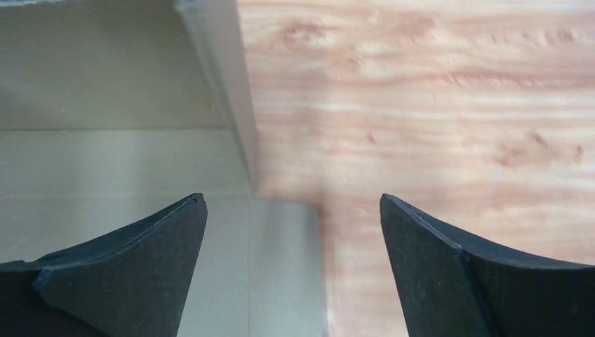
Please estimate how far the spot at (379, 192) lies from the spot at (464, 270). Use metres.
Around 0.188m.
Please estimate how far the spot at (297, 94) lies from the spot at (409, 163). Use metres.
Around 0.120m.
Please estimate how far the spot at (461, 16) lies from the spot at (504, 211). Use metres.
Around 0.201m.
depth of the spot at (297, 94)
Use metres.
Around 0.279m.
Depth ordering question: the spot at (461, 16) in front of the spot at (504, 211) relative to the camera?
No.
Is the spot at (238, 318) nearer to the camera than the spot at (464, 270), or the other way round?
The spot at (464, 270).
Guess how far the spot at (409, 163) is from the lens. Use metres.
Around 0.269m.
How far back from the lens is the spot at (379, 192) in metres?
Around 0.262m.
